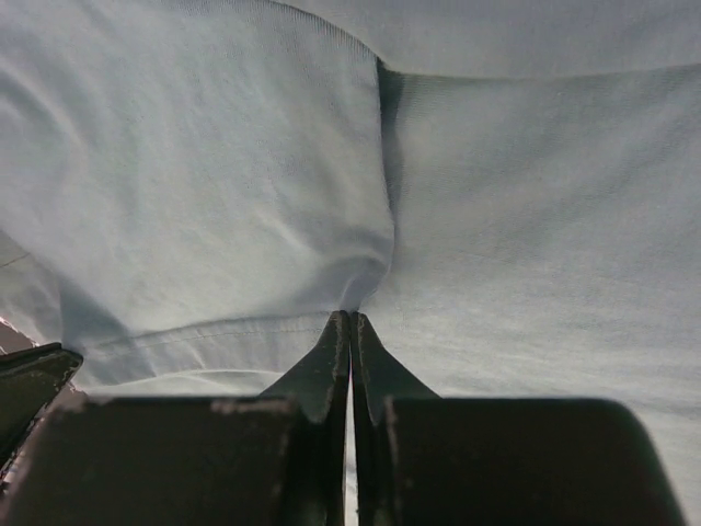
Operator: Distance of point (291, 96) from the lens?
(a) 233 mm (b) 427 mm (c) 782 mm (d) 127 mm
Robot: (d)
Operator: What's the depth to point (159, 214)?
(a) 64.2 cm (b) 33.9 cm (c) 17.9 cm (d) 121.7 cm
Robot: (c)
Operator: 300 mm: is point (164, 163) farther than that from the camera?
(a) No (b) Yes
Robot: (a)
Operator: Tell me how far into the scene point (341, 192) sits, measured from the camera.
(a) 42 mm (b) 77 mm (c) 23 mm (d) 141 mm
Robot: (d)
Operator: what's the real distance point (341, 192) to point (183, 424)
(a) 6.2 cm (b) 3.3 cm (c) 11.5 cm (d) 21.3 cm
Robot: (c)
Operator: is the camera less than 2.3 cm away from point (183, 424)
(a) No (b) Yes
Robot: (a)
